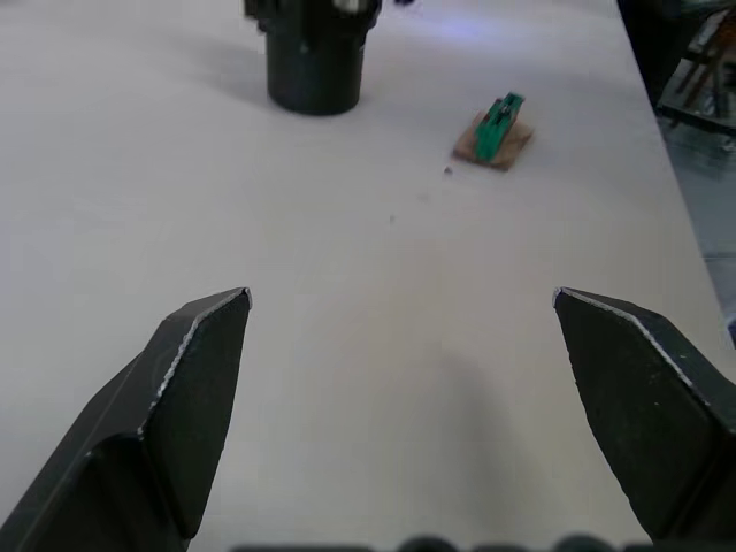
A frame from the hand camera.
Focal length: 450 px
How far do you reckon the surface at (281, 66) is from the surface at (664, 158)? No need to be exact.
20 cm.
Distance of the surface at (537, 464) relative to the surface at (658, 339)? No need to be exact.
6 cm.
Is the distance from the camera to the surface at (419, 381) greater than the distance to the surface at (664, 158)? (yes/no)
No.
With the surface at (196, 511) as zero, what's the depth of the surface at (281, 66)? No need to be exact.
13 cm.
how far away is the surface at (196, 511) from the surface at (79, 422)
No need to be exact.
2 cm.
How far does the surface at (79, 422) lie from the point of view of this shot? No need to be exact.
6 cm.
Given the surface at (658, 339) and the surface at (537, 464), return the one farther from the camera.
The surface at (537, 464).
